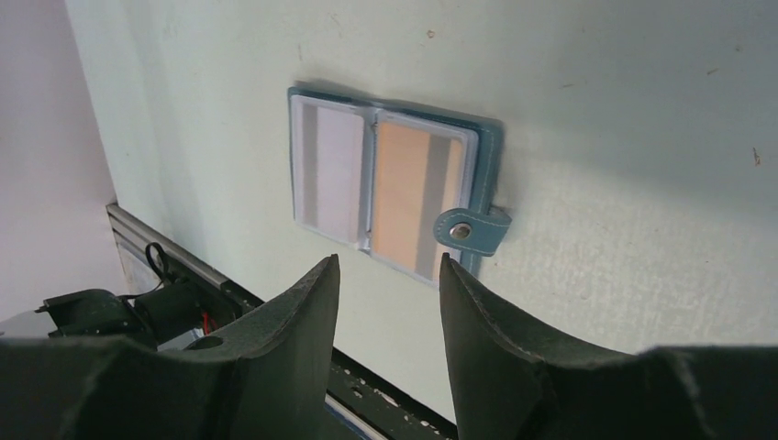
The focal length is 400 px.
The fingertips lie closer to one of the small shiny metal stud and the card holder at <395, 162>: the small shiny metal stud.
